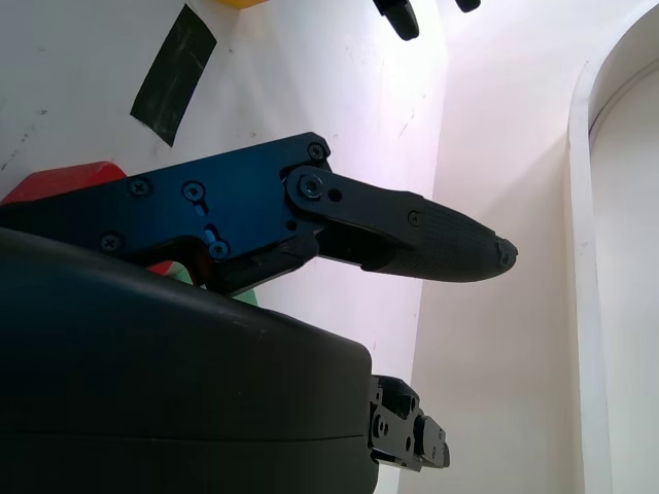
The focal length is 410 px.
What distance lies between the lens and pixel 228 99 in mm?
272

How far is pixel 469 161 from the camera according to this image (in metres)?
0.889

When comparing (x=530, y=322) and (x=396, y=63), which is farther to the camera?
(x=530, y=322)

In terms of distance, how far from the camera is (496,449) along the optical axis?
65.4 centimetres

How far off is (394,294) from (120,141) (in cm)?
45.9

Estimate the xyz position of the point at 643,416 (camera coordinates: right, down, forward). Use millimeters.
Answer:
(484, 267, 637)

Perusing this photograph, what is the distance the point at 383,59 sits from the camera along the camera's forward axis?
55.2 centimetres

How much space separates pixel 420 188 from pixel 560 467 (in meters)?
0.500

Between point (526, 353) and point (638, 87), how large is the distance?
2.067 ft

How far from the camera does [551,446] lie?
63.5cm

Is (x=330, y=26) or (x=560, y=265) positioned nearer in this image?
(x=330, y=26)

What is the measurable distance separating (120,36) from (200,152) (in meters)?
0.072

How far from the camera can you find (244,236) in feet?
0.280

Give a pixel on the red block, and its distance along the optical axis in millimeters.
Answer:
(63, 183), 143 millimeters

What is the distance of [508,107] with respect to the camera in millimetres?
919

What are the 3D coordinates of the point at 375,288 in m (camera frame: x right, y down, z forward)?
(0.048, 0.053, 0.525)

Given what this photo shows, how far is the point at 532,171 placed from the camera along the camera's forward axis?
84.3cm

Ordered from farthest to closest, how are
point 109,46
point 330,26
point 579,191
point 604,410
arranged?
point 579,191, point 604,410, point 330,26, point 109,46
